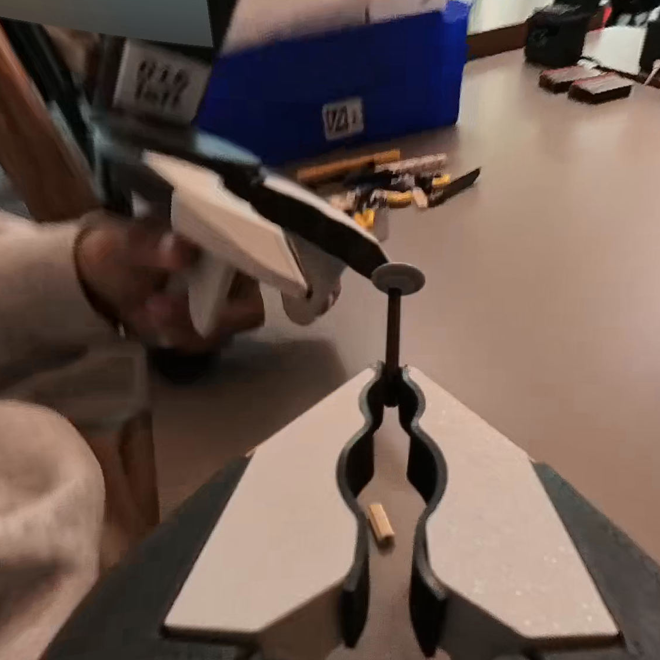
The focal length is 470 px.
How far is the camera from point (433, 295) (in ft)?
1.05

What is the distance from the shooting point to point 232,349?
1.035 ft

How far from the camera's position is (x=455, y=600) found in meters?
0.06

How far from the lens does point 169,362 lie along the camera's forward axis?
0.31 meters

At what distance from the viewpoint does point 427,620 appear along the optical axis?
0.07 metres

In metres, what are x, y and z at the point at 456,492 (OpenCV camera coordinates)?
(0.024, 0.030, 0.080)

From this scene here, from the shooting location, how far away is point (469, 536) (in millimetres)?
71

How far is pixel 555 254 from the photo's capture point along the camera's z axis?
32.9 centimetres

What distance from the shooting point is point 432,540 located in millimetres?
71

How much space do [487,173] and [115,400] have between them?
0.36 metres

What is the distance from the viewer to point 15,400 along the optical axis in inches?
12.23

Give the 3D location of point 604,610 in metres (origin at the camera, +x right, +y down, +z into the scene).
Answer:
(0.038, 0.039, 0.056)

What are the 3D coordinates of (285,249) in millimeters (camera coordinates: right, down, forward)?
(-14, -25, 178)
